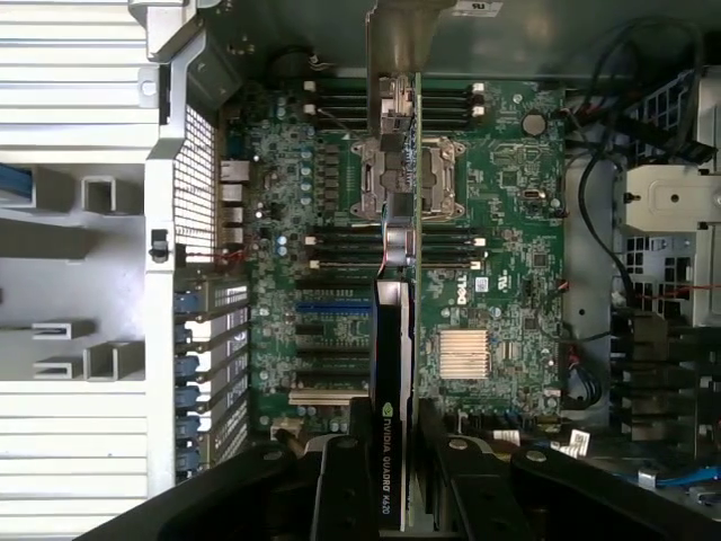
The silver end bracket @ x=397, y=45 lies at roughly 14.7 centimetres from the camera.
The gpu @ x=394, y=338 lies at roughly 14.5 centimetres from the camera.
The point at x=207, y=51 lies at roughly 27.5 centimetres from the camera.
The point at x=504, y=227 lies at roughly 40.2 centimetres from the camera.
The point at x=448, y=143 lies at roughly 39.7 centimetres from the camera.
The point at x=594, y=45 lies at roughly 34.0 centimetres from the camera.
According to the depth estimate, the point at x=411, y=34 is 14.2 centimetres from the camera.
